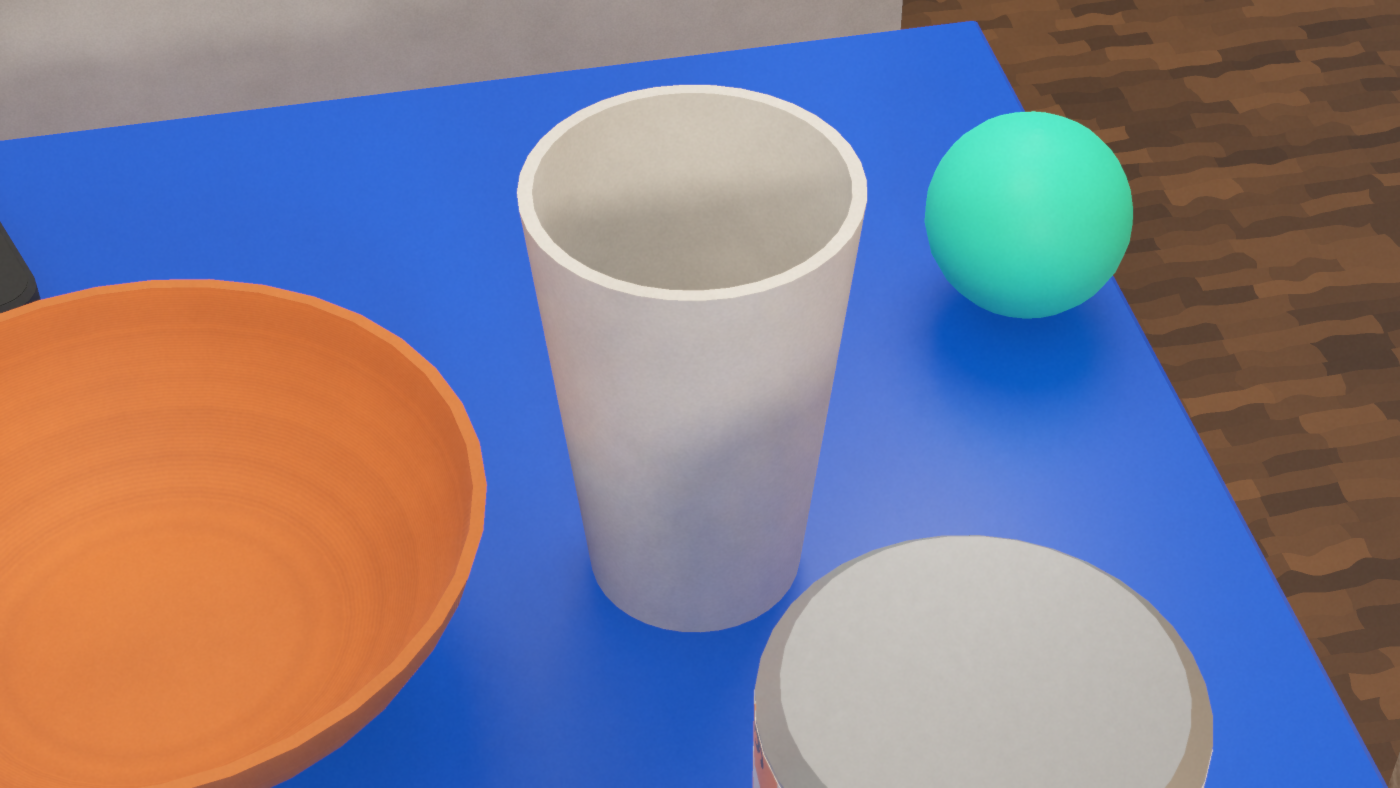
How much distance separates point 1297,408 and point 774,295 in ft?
4.172

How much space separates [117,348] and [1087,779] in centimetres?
28.6

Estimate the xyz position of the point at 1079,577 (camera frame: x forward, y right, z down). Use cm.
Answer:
(37.1, 6.4, 3.1)

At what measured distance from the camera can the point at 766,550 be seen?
0.492m

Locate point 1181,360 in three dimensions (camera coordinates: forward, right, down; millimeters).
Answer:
(1664, 365, -25)

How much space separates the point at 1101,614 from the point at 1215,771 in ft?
0.424

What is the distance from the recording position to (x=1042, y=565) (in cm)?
37.3

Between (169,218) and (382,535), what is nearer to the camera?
(382,535)

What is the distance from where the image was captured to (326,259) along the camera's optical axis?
0.605 meters

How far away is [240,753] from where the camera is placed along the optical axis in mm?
476

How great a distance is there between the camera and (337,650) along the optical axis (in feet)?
1.629

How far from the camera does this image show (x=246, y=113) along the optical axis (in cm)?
65.5

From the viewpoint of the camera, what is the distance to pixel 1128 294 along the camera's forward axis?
1720mm

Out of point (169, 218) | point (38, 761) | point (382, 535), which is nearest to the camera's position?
point (38, 761)

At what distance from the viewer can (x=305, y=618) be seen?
1.655ft

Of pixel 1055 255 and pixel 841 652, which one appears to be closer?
pixel 841 652

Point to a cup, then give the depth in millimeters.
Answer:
(693, 369), 438 millimeters
